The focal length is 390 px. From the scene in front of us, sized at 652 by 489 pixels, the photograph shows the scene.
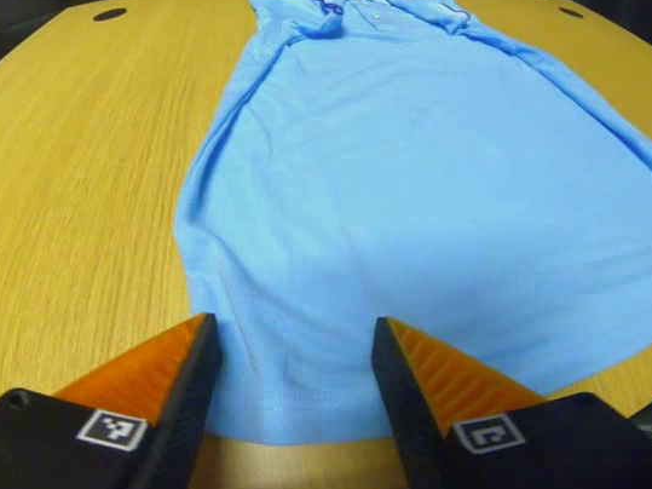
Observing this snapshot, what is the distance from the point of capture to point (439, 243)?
183 mm

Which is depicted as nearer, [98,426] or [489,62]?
[98,426]

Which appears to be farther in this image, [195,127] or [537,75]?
[537,75]

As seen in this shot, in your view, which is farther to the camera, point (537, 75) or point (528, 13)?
point (528, 13)

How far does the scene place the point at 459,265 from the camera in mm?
175

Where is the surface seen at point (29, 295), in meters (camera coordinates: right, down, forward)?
(-0.143, 0.038, 0.149)

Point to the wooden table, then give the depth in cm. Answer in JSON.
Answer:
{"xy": [12, 217], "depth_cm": 17.6}

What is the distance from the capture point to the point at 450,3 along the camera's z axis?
406 mm

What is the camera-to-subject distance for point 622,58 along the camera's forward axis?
0.370 m

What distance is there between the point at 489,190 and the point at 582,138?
11.8 cm

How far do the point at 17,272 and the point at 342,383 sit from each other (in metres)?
0.170

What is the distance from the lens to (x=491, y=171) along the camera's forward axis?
0.700 ft

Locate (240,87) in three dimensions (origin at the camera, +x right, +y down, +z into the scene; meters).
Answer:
(-0.063, -0.129, 0.255)

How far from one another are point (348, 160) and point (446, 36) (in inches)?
9.83

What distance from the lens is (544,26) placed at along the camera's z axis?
41.6 cm

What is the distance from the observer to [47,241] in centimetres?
17.0

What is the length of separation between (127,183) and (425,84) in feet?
0.761

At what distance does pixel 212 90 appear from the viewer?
0.863ft
